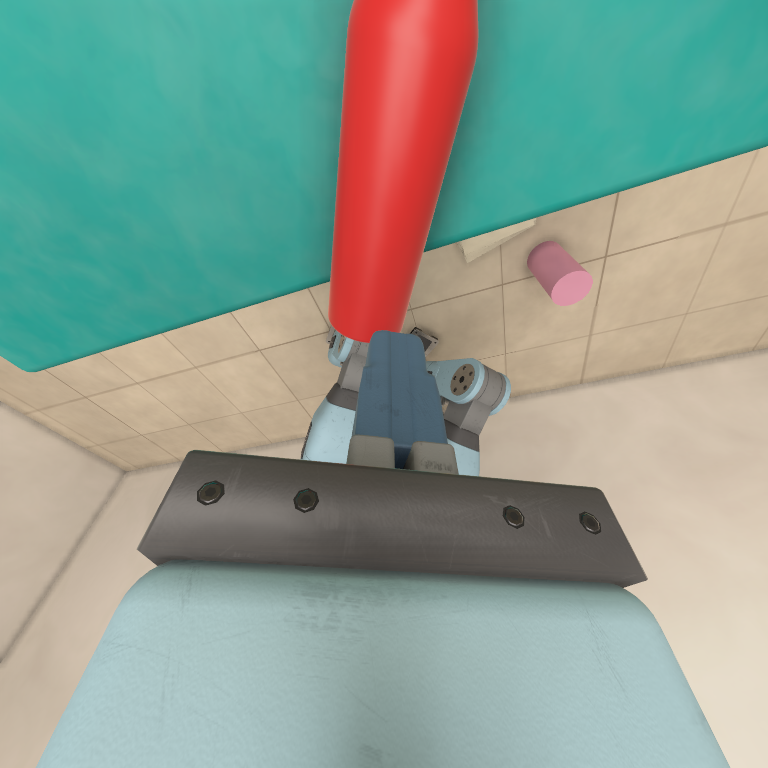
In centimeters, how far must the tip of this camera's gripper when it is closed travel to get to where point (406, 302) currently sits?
15.2

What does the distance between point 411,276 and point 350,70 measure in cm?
12.3

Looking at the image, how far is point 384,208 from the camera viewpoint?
0.200m

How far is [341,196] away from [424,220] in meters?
0.060

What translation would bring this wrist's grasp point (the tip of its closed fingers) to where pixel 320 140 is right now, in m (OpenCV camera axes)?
(-0.051, -0.178, 0.102)

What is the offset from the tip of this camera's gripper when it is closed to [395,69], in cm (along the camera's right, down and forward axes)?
(0.4, -15.3, 2.4)

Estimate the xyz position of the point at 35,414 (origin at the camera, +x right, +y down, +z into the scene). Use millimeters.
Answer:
(-1882, 165, 1655)

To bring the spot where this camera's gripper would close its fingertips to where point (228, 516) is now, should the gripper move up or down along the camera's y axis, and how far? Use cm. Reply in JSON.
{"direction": "down", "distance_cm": 3.1}

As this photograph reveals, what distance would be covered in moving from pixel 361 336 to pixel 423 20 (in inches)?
7.31

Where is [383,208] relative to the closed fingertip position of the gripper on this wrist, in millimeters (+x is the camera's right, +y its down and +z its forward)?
(-3, -107, 69)

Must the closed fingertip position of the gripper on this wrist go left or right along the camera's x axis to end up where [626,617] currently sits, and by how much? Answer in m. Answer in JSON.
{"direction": "right", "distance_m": 0.041}

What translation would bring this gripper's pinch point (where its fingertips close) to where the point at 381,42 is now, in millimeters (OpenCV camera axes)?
(-4, -161, 20)

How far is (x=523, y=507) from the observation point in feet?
0.219

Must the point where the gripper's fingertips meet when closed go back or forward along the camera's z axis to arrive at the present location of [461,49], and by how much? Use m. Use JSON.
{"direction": "forward", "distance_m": 0.025}

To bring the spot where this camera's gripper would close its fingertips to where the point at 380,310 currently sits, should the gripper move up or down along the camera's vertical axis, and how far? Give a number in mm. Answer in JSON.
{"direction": "up", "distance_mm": 54}

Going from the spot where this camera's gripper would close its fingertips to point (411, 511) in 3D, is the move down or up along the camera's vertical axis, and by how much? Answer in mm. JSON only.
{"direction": "down", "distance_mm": 33}

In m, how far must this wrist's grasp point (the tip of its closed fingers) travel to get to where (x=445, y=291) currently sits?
1.082

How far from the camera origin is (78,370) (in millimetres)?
1425

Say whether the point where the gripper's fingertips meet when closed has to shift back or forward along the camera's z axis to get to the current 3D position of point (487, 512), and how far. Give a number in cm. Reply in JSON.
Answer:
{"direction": "back", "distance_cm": 6.7}

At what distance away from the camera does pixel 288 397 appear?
1551 mm
